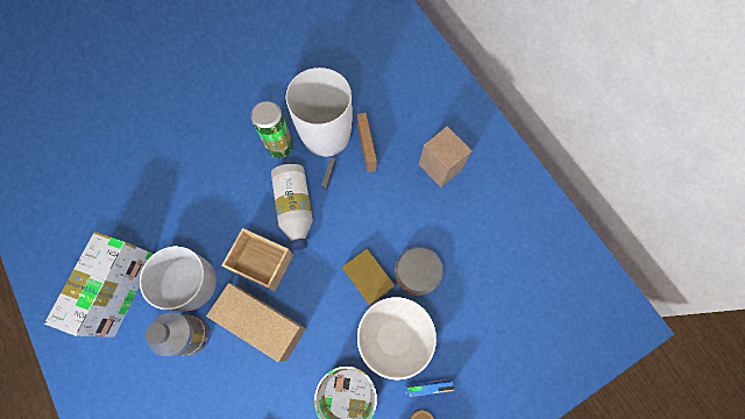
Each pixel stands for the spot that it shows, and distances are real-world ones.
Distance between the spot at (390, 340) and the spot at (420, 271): 13.2 cm
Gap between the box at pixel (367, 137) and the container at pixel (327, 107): 1.2 cm
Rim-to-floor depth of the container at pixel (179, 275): 6.7 cm
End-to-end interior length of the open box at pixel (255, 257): 8.4 cm
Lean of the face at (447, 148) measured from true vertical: 90°
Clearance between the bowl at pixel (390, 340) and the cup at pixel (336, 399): 1.0 cm
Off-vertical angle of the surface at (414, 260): 90°
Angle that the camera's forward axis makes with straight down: 17°
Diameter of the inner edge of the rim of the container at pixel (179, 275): 10.0 cm
